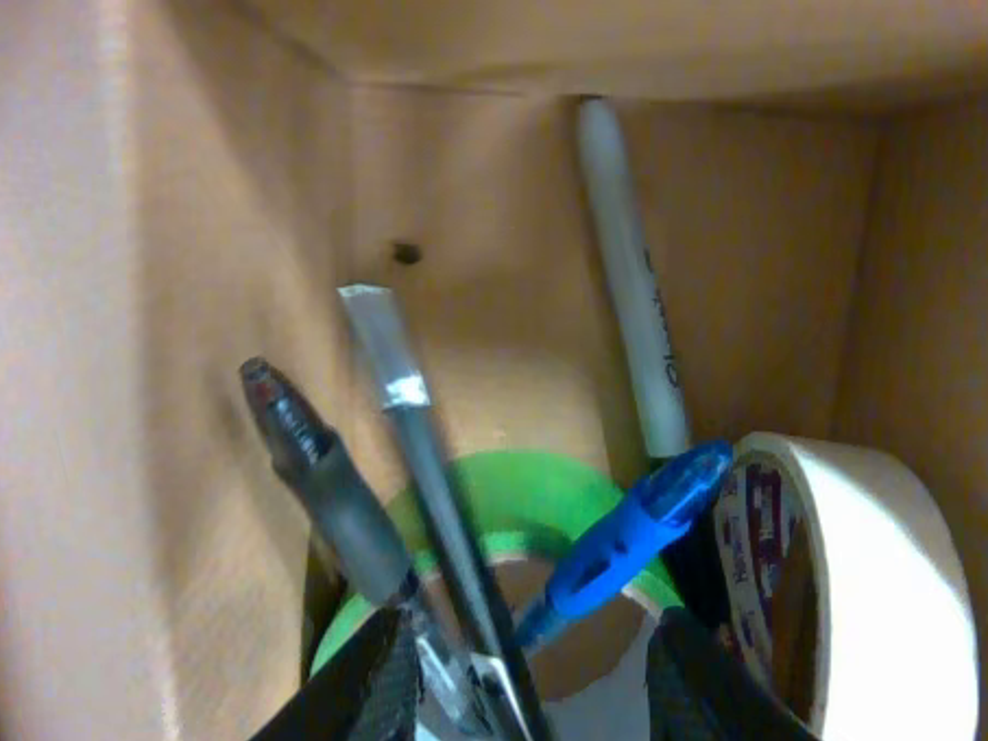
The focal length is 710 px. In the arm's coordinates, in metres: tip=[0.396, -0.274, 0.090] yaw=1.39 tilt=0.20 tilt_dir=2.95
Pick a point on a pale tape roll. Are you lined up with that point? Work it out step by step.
Pale tape roll: at (897, 633)
Spot straight below the gripper: (543, 431)
Offset right in the picture ≈ 0.056 m
Offset up in the picture ≈ -0.008 m
Picture right, in the arm's axes = (cos(yaw), sin(yaw)) = (cos(1.39), sin(1.39)) = (0.180, 0.984)
Picture up, in the arm's axes = (-sin(yaw), cos(yaw)) = (-0.984, 0.180)
Move = offset right · picture right + offset up · picture up = 0.056 · (0.180, 0.984) + (-0.008) · (-0.984, 0.180) = (0.018, 0.054) m
Target = tip + move = (0.396, -0.274) + (0.018, 0.054) = (0.414, -0.220) m
Length of the move = √(0.018² + 0.054²) = 0.057 m
Lined up (within 0.02 m)? 0.057 ≥ 0.02, so no
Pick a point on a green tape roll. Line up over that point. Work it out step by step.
Green tape roll: at (537, 497)
Spot straight below the gripper: (543, 431)
Offset right in the picture ≈ -0.002 m
Offset up in the picture ≈ -0.008 m
Picture right, in the arm's axes = (cos(yaw), sin(yaw)) = (cos(1.39), sin(1.39)) = (0.180, 0.984)
Picture up, in the arm's axes = (-sin(yaw), cos(yaw)) = (-0.984, 0.180)
Move = offset right · picture right + offset up · picture up = -0.002 · (0.180, 0.984) + (-0.008) · (-0.984, 0.180) = (0.008, -0.003) m
Target = tip + move = (0.396, -0.274) + (0.008, -0.003) = (0.404, -0.277) m
Length of the move = √(0.008² + (-0.003)²) = 0.009 m
Already lined up (within 0.02 m)? 0.009 < 0.02, so yes
